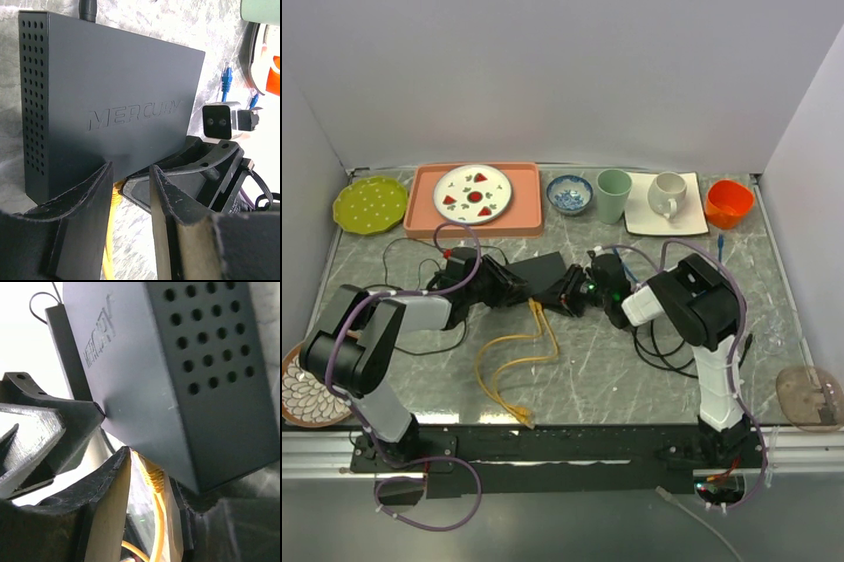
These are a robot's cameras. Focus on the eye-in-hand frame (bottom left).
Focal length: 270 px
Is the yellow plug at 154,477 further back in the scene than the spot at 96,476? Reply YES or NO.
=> YES.
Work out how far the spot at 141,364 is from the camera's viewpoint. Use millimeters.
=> 74 millimeters.
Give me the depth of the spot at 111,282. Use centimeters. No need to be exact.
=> 8 centimeters.
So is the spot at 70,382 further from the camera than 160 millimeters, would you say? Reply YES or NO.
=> YES.
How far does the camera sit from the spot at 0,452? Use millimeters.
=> 175 millimeters.
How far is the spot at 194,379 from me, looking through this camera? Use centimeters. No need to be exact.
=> 6 centimeters.
